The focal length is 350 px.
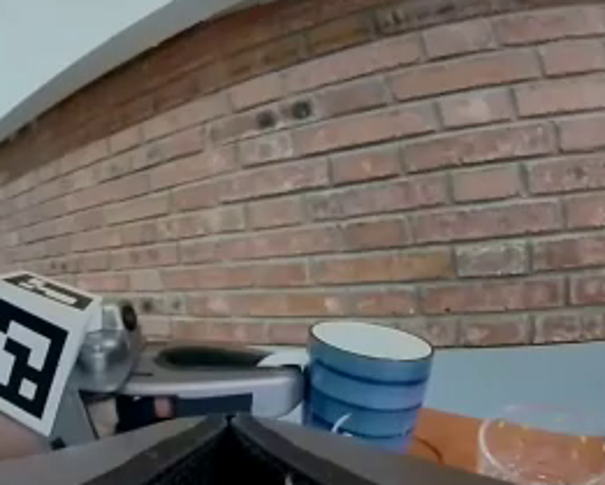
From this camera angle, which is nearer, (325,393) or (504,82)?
(325,393)

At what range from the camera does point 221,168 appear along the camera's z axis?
67.5 centimetres

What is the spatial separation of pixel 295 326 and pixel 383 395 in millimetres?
496

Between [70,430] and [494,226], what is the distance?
58.6 centimetres

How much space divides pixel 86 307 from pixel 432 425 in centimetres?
28.5

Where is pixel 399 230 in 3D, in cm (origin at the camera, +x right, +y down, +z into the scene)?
(16.0, -1.9, 58.4)

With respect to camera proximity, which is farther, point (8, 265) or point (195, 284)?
point (8, 265)

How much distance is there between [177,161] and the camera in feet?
2.316

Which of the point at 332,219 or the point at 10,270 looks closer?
the point at 332,219

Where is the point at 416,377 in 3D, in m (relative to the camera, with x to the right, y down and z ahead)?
(0.062, 0.071, 0.183)

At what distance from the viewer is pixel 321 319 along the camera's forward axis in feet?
2.123

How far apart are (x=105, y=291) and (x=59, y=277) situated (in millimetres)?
228

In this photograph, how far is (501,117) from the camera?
511 mm

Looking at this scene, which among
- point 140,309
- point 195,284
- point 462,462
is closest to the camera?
point 462,462

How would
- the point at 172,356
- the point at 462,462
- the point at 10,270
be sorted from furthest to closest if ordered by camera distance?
the point at 10,270, the point at 462,462, the point at 172,356

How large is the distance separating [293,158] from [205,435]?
57.4 cm

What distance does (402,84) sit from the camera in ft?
1.805

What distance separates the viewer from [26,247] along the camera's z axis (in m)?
0.951

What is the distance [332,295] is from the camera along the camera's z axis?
635mm

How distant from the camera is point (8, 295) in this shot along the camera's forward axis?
0.136 metres

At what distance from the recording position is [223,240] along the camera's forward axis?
0.693 metres

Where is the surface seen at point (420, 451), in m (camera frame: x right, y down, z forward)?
(0.097, 0.160, 0.252)

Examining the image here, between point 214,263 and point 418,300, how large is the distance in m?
0.397
